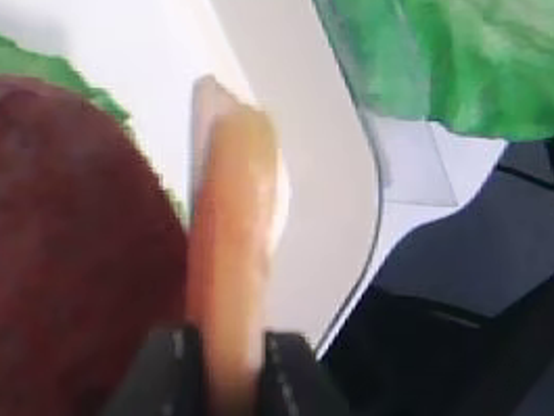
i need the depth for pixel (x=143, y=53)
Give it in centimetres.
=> About 23.4 centimetres
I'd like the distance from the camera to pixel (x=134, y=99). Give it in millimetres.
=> About 234 millimetres
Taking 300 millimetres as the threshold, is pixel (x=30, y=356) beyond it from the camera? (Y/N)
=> N
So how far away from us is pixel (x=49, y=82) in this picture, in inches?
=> About 6.4 inches
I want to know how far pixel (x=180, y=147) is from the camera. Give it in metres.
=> About 0.248 metres
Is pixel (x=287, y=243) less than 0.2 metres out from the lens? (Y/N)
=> N
